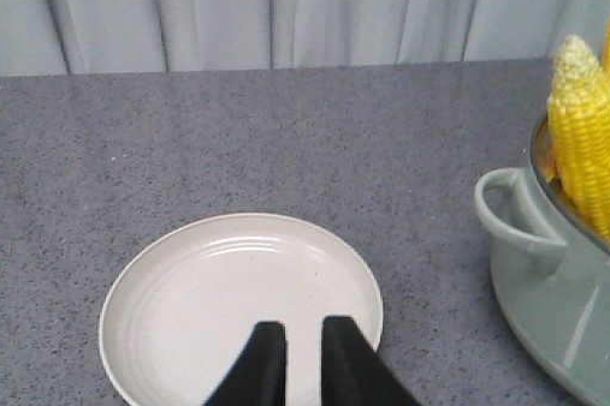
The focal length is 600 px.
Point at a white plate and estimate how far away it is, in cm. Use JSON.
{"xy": [183, 309], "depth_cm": 44.3}
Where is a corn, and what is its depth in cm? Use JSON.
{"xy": [597, 144], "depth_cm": 32.4}
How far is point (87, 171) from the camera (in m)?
0.588
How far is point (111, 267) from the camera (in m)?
0.488
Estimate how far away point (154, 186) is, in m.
0.568
